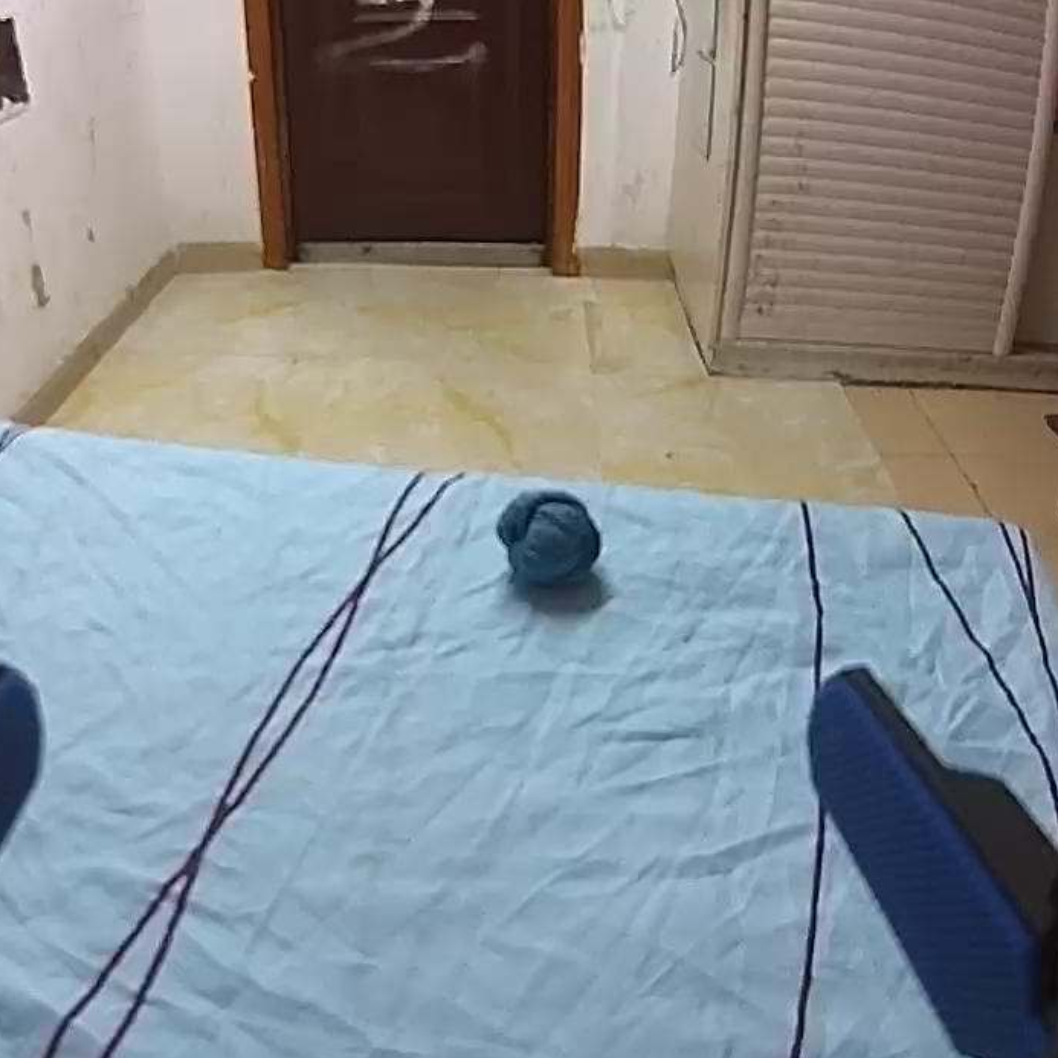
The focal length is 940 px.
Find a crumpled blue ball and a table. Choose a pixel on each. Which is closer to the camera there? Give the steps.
Crumpled blue ball: at (550, 542), depth ≈ 32.5 cm
Table: at (344, 988), depth ≈ 20.1 cm
Comparison: 20.1 < 32.5
Answer: table
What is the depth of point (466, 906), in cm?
22.3
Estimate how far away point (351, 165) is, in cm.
258.1
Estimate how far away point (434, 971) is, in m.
0.205
